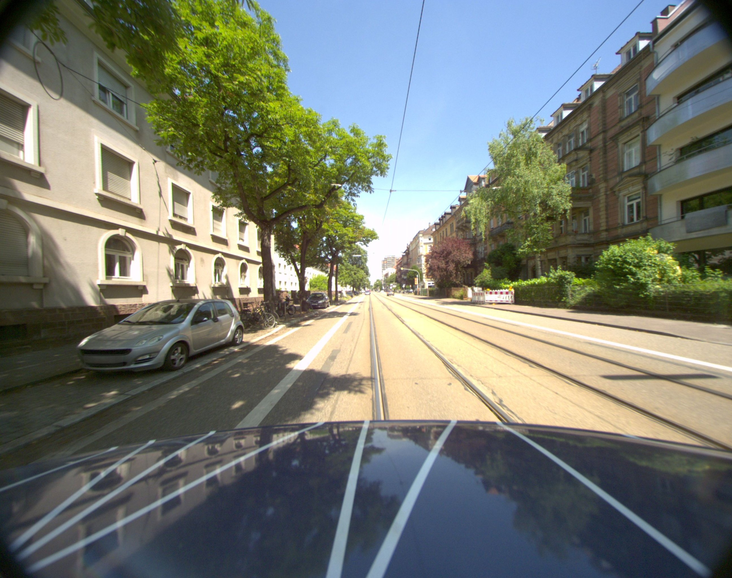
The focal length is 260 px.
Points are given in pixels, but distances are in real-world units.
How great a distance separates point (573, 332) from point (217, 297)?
56.9 feet

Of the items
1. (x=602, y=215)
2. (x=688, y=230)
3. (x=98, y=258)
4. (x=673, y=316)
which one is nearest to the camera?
(x=98, y=258)

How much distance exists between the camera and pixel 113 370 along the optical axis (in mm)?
4561

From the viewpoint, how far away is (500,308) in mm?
19550

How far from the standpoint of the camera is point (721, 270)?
14.7m

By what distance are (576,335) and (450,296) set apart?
93.4 feet

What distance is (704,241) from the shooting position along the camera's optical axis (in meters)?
12.5

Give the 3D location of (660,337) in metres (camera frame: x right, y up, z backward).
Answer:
(8.94, -1.40, -7.83)

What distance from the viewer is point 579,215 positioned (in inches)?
805

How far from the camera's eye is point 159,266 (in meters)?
11.0

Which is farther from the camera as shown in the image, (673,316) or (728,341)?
(673,316)

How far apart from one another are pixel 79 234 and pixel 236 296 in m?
9.53

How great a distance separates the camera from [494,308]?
1987 cm

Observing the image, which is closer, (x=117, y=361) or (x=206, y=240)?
(x=117, y=361)

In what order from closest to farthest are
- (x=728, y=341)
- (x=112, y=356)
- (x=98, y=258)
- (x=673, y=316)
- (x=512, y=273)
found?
(x=112, y=356) → (x=728, y=341) → (x=98, y=258) → (x=673, y=316) → (x=512, y=273)

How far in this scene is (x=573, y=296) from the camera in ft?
48.6

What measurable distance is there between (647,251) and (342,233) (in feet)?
72.5

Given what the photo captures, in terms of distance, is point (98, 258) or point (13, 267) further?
point (98, 258)

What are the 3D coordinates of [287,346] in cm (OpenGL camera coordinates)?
(-256, -173, -819)

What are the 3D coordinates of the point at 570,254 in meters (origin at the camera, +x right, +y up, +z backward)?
(15.31, 2.79, -19.39)

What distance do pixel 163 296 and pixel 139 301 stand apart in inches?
44.0

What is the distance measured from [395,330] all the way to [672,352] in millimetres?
7931

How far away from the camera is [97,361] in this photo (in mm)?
4541
